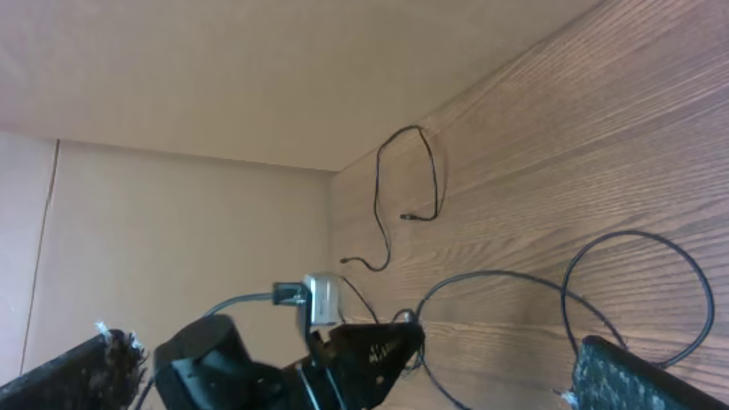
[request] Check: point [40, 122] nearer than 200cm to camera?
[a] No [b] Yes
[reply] [b]
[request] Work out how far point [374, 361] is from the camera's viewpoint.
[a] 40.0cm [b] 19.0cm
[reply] [a]
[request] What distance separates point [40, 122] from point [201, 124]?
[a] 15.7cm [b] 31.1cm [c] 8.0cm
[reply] [b]
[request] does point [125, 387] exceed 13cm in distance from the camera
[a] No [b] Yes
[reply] [a]
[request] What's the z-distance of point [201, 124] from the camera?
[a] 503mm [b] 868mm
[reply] [b]
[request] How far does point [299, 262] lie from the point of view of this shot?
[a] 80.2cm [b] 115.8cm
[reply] [b]
